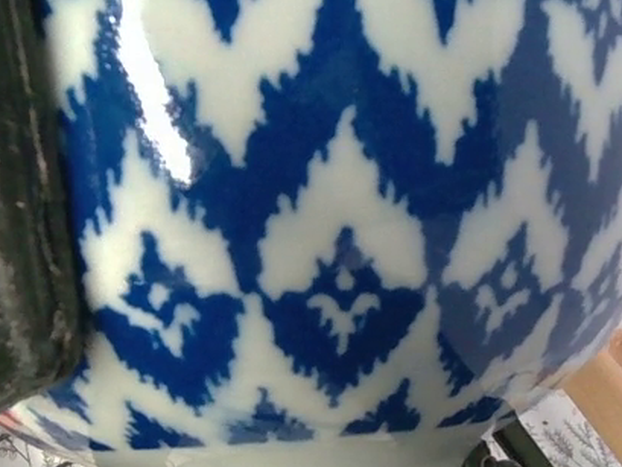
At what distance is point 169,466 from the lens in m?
0.068

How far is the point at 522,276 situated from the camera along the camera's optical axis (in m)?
0.063

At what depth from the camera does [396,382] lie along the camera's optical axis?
0.062 meters

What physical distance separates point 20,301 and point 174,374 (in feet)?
0.052

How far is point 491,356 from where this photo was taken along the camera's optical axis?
0.066m

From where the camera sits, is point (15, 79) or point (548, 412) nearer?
point (15, 79)

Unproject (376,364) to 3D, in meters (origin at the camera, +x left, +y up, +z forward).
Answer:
(-0.006, -0.012, 0.061)

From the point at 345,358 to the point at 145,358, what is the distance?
18mm

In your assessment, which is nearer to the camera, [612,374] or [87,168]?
[87,168]

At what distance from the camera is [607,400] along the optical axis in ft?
0.682

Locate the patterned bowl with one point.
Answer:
(339, 219)

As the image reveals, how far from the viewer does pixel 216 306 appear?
0.055 metres

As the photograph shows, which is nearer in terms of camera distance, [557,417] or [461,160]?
[461,160]

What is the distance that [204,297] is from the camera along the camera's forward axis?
0.055 m

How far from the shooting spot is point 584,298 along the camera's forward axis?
0.070 metres

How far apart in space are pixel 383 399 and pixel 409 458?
15mm

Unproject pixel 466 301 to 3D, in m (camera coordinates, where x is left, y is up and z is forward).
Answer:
(-0.014, -0.006, 0.061)
